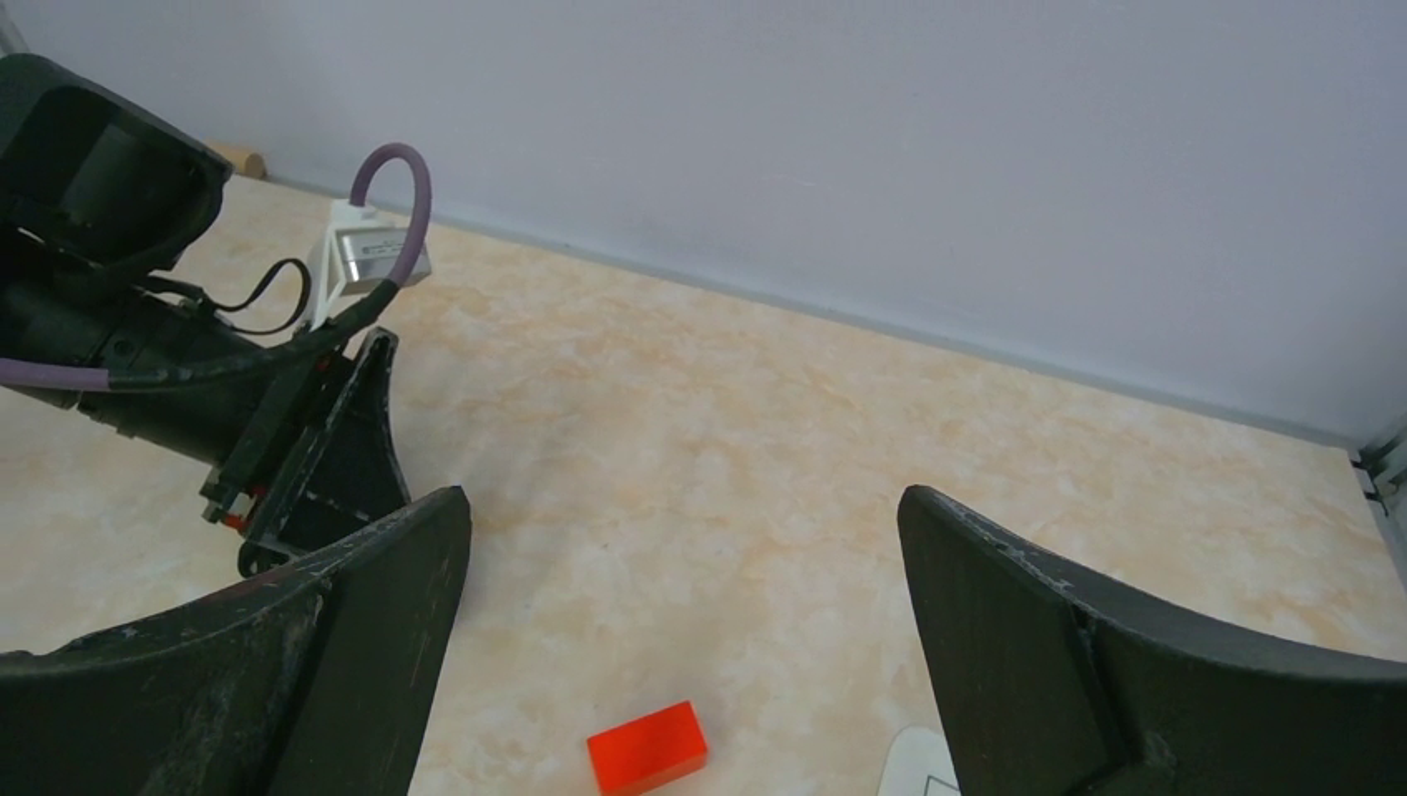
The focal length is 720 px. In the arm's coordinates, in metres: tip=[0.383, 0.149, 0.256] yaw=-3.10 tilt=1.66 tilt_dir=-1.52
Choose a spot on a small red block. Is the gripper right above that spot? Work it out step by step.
Small red block: at (652, 750)
Spot straight below the gripper: below the picture
Gap right in the picture ≈ -0.001 m
Gap up in the picture ≈ 0.026 m
Picture right, in the arm's axes = (cos(yaw), sin(yaw)) = (cos(-3.10), sin(-3.10)) = (-0.999, -0.042)
Picture up, in the arm's axes = (-sin(yaw), cos(yaw)) = (0.042, -0.999)
Move = gap right × picture right + gap up × picture up = -0.001 × (-0.999, -0.042) + 0.026 × (0.042, -0.999) = (0.002, -0.026) m
Target = tip + move = (0.383, 0.149) + (0.002, -0.026) = (0.385, 0.123) m
Distance to move = √(0.002² + (-0.026)²) = 0.026 m
Lined up (within 0.02 m)? 0.026 ≥ 0.02, so no
